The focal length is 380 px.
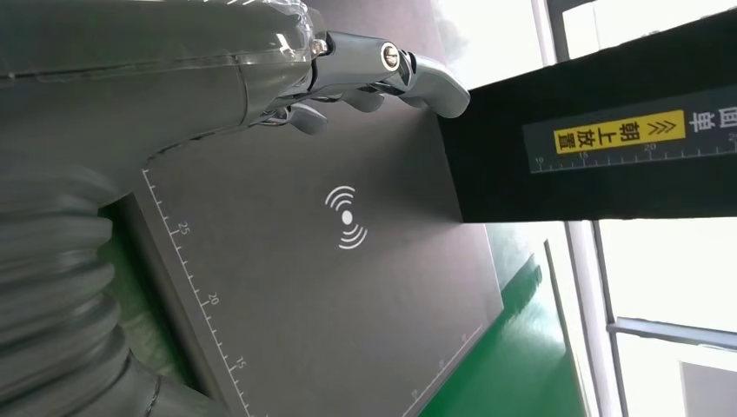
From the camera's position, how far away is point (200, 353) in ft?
0.68

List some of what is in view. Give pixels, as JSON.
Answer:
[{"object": "plate", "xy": [348, 295]}]
